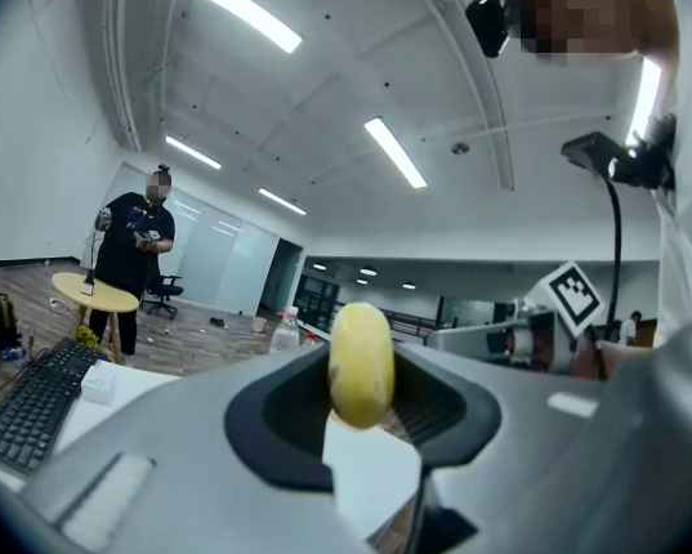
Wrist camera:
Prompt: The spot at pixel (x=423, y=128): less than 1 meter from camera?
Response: No

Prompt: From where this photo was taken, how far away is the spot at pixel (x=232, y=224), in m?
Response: Approximately 4.430 meters.

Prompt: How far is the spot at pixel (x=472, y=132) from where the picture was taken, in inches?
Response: It's 75.4 inches away.

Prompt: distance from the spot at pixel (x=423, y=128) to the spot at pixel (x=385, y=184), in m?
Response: I'd say 1.657 meters.

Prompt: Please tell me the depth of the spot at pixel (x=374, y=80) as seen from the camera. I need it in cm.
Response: I'd estimate 165.2 centimeters.

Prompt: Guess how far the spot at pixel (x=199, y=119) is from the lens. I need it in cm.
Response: Roughly 258.4 centimeters from the viewpoint.

